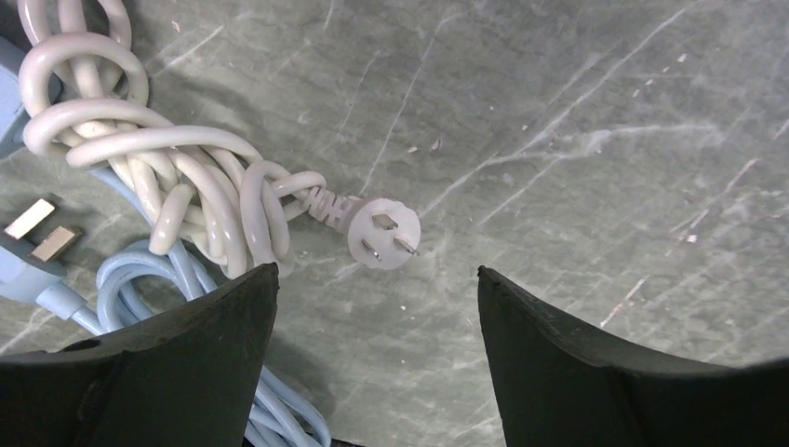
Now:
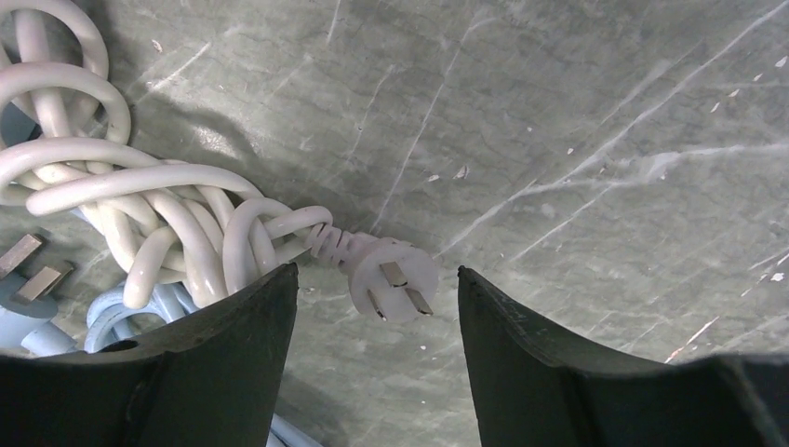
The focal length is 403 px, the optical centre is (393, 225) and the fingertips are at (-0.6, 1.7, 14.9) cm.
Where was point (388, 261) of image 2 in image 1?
[379, 213]
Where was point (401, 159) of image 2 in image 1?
[385, 132]
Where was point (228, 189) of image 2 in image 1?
[237, 153]
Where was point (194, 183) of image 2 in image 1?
[212, 145]
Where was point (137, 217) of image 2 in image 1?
[162, 172]
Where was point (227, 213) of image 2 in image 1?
[240, 172]
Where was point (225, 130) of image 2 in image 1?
[232, 104]
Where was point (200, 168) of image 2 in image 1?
[217, 131]
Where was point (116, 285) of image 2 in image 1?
[123, 249]
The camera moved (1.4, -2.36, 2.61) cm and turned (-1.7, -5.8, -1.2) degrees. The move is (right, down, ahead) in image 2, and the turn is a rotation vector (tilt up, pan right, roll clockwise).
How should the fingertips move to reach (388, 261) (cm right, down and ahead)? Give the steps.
Same point in image 1: (379, 213)
Lens distortion: small
Without the rotation = (379, 213) rotated by (1.7, 5.8, 1.2) degrees = (420, 201)
Parallax in y = 201 − 261 = -60 px
Pixels from centre = 201 − 225 = -24 px
Depth = (focal length × move down − pixels from centre × move ahead) ÷ parallax = (403 × (-2.36) − (-24) × 2.61) ÷ (-60) = (-951.08 − (-62.64)) ÷ (-60) = -888.44 ÷ (-60) = 14.8 cm
Right of the camera = (x − centre x) × depth ÷ focal length = (388 − 393) × 14.8 ÷ 403 = -0.2 cm
Down from the camera = (y − centre y) × depth ÷ focal length = (261 − 225) × 14.8 ÷ 403 = 1.3 cm
Offset = (right, down, depth) − fingertips = (-0.2, 1.3, 14.8) − (-0.6, 1.7, 14.9) = (0.4, -0.4, -0.1) cm
Between the fingers? yes
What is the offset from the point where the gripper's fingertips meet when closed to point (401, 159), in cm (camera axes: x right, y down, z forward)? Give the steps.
Same point in image 1: (385, 132)
Lens distortion: small
Without the rotation = (385, 132) rotated by (1.7, 5.8, 1.2) degrees = (428, 119)
Parallax in y = 119 − 159 = -40 px
Pixels from centre = 119 − 225 = -106 px
Depth = (focal length × move down − pixels from centre × move ahead) ÷ parallax = (403 × (-2.36) − (-106) × 2.61) ÷ (-40) = (-951.08 − (-276.66)) ÷ (-40) = -674.42 ÷ (-40) = 16.9 cm
Right of the camera = (x − centre x) × depth ÷ focal length = (401 − 393) × 16.9 ÷ 403 = 0.3 cm
Down from the camera = (y − centre y) × depth ÷ focal length = (159 − 225) × 16.9 ÷ 403 = -2.8 cm
Offset = (right, down, depth) − fingertips = (0.3, -2.8, 16.9) − (-0.6, 1.7, 14.9) = (0.9, -4.5, 2.0) cm
Between the fingers? no
